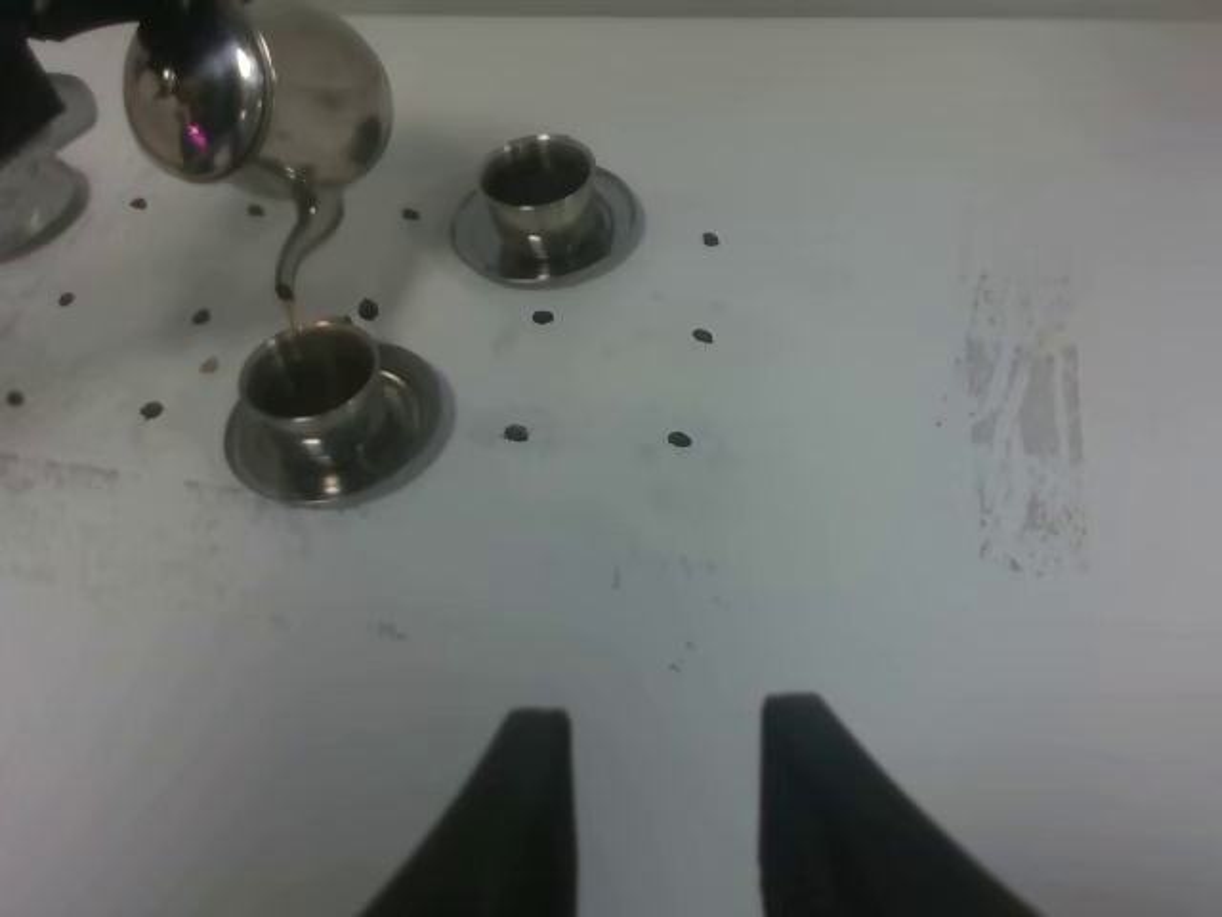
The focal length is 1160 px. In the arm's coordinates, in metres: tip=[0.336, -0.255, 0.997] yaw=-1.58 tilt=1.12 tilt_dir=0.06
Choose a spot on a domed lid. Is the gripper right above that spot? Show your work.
Domed lid: pixel (197, 77)
Where the gripper would land: below the picture
Gap right in the picture ≈ -0.148 m
Gap up in the picture ≈ 0.303 m
Picture right, in the arm's axes = (cos(yaw), sin(yaw)) = (cos(-1.58), sin(-1.58)) = (-0.009, -1.000)
Picture up, in the arm's axes = (-sin(yaw), cos(yaw)) = (1.000, -0.009)
Move = gap right · picture right + gap up · picture up = -0.148 · (-0.009, -1.000) + 0.303 · (1.000, -0.009) = (0.304, 0.145) m
Goal = tip + move = (0.336, -0.255) + (0.304, 0.145) = (0.640, -0.110) m
Length of the move = √(0.304² + 0.145²) = 0.337 m
Lined up (within 0.02 m)? 0.337 ≥ 0.02, so no
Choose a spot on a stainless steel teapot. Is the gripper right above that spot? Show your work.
Stainless steel teapot: pixel (270, 100)
Where the gripper would land: below the picture
Gap right in the picture ≈ -0.126 m
Gap up in the picture ≈ 0.302 m
Picture right, in the arm's axes = (cos(yaw), sin(yaw)) = (cos(-1.58), sin(-1.58)) = (-0.009, -1.000)
Picture up, in the arm's axes = (-sin(yaw), cos(yaw)) = (1.000, -0.009)
Move = gap right · picture right + gap up · picture up = -0.126 · (-0.009, -1.000) + 0.302 · (1.000, -0.009) = (0.303, 0.123) m
Goal = tip + move = (0.336, -0.255) + (0.303, 0.123) = (0.639, -0.132) m
Length of the move = √(0.303² + 0.123²) = 0.327 m
Lined up (within 0.02 m)? 0.327 ≥ 0.02, so no
